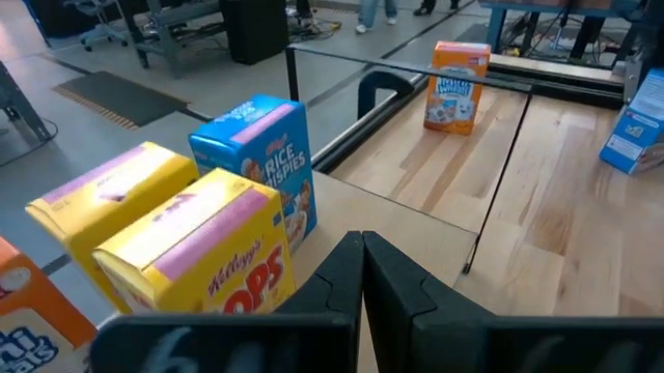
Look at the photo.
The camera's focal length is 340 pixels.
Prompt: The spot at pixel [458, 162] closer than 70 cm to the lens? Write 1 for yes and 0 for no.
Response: 1

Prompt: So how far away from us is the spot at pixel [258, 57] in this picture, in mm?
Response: Roughly 3344 mm.

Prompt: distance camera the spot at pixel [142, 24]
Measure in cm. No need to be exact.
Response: It's 354 cm away.

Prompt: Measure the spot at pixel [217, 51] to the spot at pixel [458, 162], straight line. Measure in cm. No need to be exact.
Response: Around 375 cm, point to point.

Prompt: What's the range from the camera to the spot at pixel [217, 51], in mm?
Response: The camera is 3603 mm from the spot at pixel [217, 51].

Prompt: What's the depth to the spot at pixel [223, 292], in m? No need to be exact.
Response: 0.15 m.

